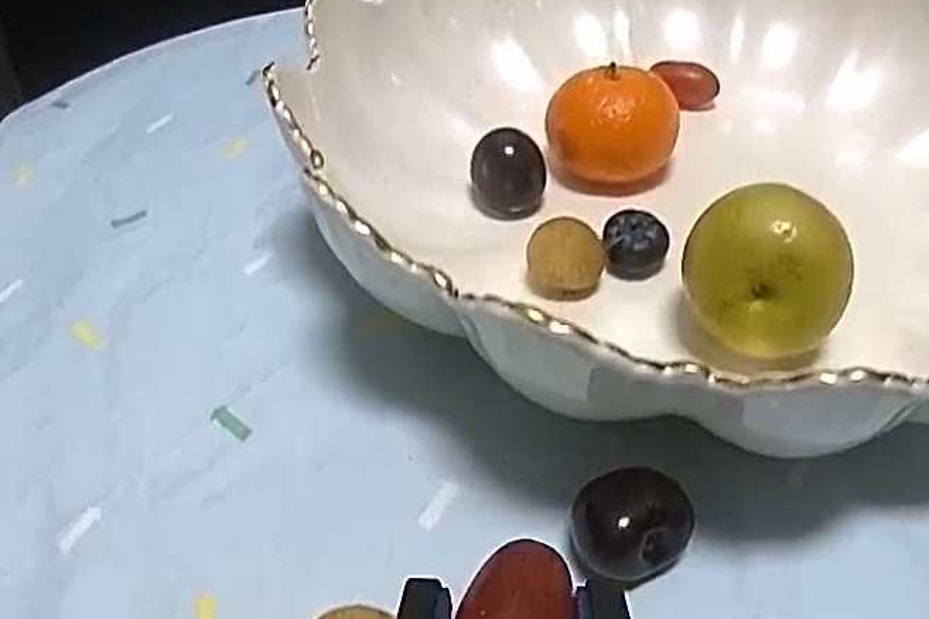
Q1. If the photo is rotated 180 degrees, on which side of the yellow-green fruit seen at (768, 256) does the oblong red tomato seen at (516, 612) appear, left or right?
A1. right

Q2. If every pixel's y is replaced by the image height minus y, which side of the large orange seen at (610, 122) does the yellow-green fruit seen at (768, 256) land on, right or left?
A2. right

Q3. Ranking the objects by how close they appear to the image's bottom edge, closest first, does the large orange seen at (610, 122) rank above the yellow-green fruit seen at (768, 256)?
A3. no

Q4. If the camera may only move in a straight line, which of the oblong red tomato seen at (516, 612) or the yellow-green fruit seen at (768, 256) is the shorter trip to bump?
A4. the oblong red tomato

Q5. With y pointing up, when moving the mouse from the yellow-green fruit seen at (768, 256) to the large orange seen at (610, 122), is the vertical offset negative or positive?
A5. positive

